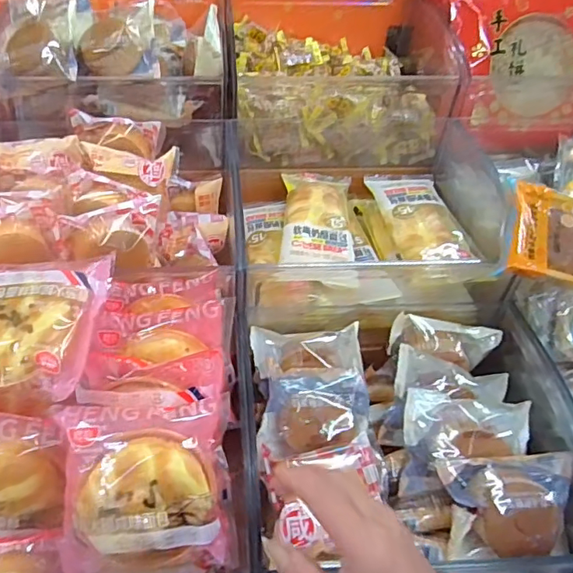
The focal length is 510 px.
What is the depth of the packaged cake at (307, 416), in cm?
50.9
